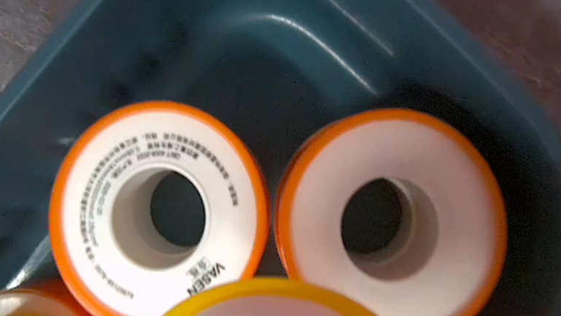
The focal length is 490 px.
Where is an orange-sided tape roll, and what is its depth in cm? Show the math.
Pixel: (428, 279)
Opposite edges: (295, 157), (499, 276)
Apparent span = sqrt((499 - 295)**2 + (276 - 157)**2) = 236 px
True span ~ 7.0 cm
Depth = focal length * true span / apparent span = 490 * 7.0 / 236 = 14.5 cm
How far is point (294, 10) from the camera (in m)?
0.201
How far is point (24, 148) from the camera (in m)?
0.170
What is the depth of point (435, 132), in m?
0.152
